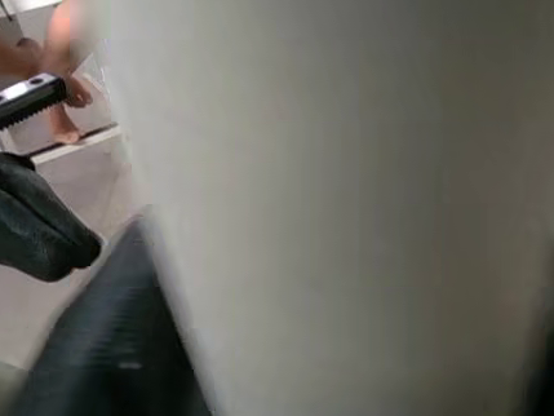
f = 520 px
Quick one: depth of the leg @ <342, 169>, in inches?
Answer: 2.0
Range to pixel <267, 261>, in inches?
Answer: 2.3
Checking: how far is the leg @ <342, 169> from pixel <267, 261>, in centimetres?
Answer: 1.4
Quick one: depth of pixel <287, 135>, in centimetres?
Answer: 4.9
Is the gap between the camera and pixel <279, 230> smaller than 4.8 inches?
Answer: Yes.
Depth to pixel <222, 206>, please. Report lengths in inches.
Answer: 2.2
